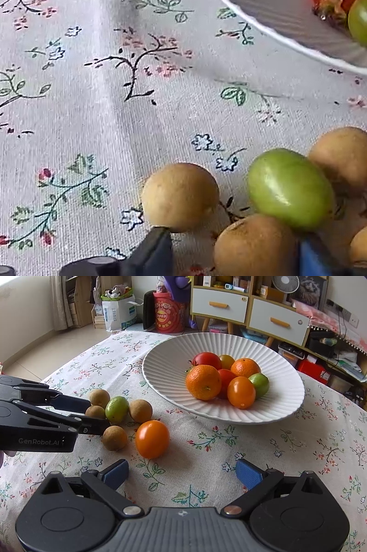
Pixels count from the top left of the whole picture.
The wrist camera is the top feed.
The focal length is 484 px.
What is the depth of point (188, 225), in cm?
15.7
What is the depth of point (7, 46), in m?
0.236
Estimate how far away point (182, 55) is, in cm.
23.5
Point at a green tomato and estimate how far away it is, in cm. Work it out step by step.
Position in the image: (291, 189)
Edge pixels: (248, 169), (334, 208)
Size in pixels = √((334 − 248)² + (208 − 169)²) = 94 px
Physical size ≈ 3.2 cm
Distance from the camera = focal length × physical size / size in pixels = 484 × 3.2 / 94 = 16.5 cm
